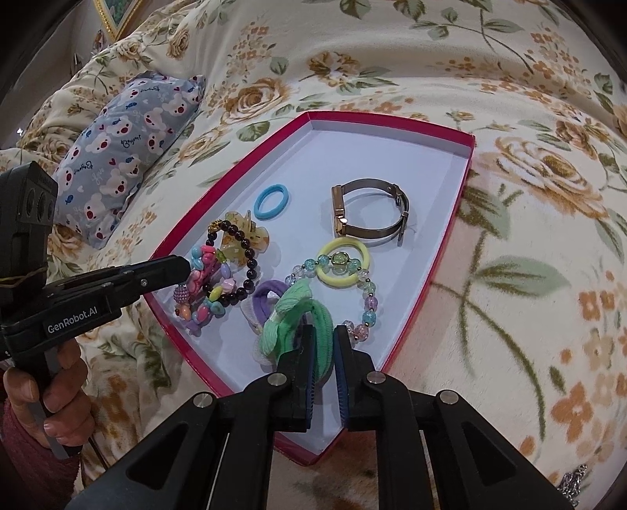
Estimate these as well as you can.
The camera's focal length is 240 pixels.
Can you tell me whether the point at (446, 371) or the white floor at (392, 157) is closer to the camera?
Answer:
The point at (446, 371).
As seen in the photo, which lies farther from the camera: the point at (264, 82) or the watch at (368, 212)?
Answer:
The point at (264, 82).
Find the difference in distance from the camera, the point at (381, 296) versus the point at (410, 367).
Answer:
About 30 mm.
